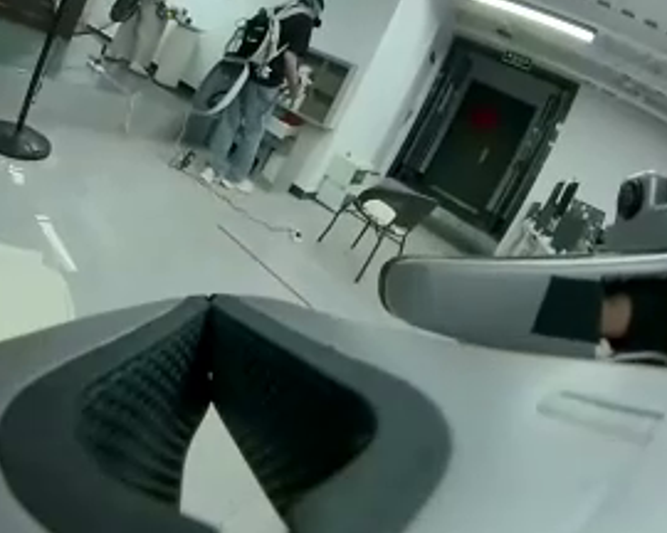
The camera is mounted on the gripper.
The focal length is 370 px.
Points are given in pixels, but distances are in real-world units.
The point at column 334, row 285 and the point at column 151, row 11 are 10.9 ft apart.
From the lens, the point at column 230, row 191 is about 8.8 ft away.
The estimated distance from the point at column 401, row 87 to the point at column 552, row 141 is 8.0 ft.
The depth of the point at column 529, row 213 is 16.8 ft.
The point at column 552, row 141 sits 16.2 ft from the camera.
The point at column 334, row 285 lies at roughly 7.6 ft from the camera.
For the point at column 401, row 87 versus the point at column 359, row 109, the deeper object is the point at column 401, row 87.
